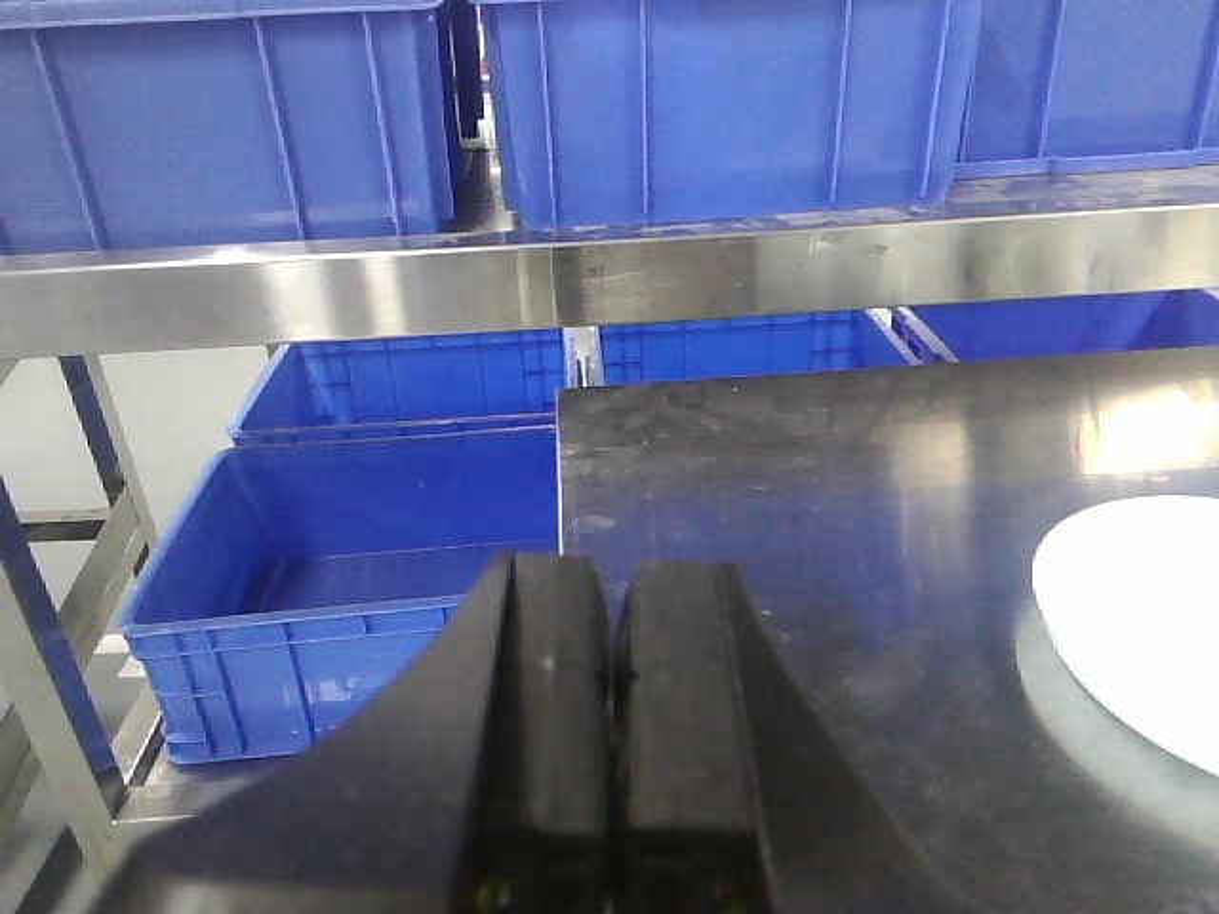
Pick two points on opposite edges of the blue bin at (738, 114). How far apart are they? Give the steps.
True span ≈ 31.7 cm
Edges: (496, 114), (962, 114)
Span in pixels = 962 − 496 = 466 px
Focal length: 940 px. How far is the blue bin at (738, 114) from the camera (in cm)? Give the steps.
Depth = focal length × true span / span in pixels = 940 × 31.7 / 466 = 63.9 cm
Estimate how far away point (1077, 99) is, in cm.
73.7
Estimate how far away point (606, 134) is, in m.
0.64
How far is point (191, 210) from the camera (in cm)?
63.4
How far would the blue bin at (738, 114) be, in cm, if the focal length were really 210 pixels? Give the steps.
Depth = focal length × true span / span in pixels = 210 × 31.7 / 466 = 14.3 cm
